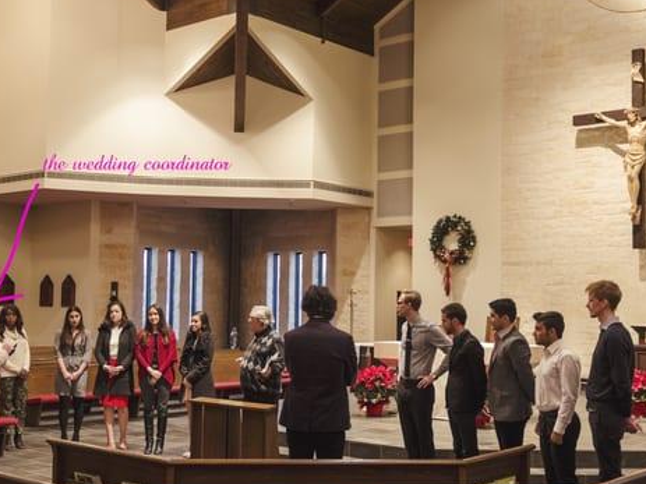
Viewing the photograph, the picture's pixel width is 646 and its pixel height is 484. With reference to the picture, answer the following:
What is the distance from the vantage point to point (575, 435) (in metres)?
4.91

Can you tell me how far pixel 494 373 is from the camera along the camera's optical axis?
5347 mm

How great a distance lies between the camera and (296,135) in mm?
15074

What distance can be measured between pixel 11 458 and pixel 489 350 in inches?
174

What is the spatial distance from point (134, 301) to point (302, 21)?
236 inches

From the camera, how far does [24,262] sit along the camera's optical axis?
16426mm

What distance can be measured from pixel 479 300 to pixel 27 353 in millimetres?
8248

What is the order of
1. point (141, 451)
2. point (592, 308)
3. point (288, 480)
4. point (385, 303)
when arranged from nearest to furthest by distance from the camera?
point (288, 480)
point (592, 308)
point (141, 451)
point (385, 303)

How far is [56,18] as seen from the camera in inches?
557

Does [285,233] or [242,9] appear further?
[285,233]

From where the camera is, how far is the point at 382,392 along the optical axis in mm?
9289

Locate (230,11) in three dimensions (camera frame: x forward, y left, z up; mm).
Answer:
(14251, 1412, 3530)

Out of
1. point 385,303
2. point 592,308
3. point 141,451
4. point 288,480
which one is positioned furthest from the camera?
point 385,303

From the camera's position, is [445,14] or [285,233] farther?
[285,233]

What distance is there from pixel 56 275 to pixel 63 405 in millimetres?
7874

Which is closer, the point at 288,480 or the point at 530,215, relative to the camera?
the point at 288,480

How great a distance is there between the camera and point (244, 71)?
14.2 m

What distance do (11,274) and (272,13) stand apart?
253 inches

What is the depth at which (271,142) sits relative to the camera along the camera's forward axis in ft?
49.5

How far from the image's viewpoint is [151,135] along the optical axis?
14.7m

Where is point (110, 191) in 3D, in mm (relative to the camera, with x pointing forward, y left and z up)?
(14518, 3318, 786)

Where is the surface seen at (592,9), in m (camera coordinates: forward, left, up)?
(13.90, -4.01, 3.47)

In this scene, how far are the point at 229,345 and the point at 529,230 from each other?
684 cm
